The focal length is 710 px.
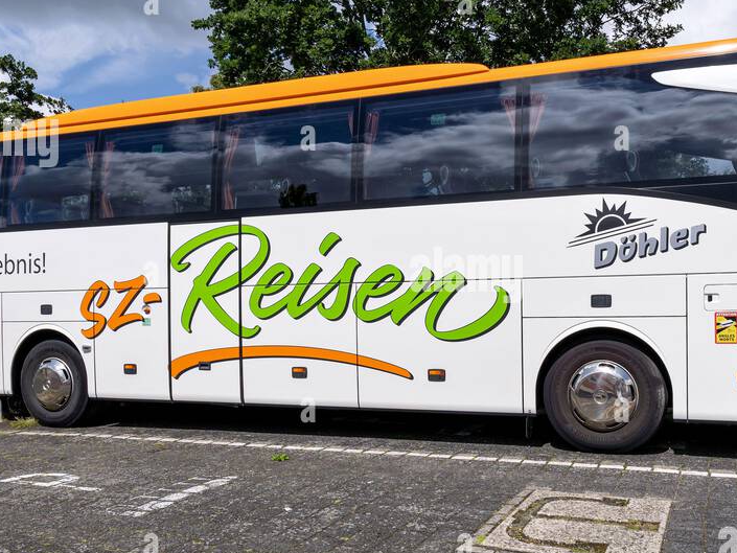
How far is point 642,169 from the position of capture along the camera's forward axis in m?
6.73

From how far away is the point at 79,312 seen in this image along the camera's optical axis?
9768 millimetres

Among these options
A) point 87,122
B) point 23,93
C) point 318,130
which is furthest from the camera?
point 23,93

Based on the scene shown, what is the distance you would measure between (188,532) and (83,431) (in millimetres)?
5188

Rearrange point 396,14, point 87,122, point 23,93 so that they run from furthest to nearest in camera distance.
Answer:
1. point 23,93
2. point 396,14
3. point 87,122

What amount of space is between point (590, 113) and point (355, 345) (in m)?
3.52

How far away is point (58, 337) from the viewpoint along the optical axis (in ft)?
33.1

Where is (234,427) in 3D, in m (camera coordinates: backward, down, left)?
(-9.45, 1.96, 1.70)

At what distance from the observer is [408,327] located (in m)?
7.80

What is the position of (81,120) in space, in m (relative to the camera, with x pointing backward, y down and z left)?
(-9.94, -1.97, 3.63)

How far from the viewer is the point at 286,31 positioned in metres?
21.4

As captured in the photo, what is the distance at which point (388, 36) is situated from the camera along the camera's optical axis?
20.4 meters

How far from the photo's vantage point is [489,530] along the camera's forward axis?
4.69 m

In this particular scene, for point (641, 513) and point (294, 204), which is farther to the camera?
point (294, 204)

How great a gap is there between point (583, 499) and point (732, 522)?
1103 millimetres

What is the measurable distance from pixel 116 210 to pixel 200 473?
4.09 meters

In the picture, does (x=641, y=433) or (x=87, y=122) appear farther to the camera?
(x=87, y=122)

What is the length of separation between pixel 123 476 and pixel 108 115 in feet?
16.2

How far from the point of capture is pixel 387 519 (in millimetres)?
5072

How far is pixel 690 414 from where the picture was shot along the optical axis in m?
6.43

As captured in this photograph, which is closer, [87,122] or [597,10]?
[87,122]

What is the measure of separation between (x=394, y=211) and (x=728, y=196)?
3392 mm

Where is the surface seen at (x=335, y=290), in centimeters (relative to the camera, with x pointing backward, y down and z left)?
(-818, 16, 35)
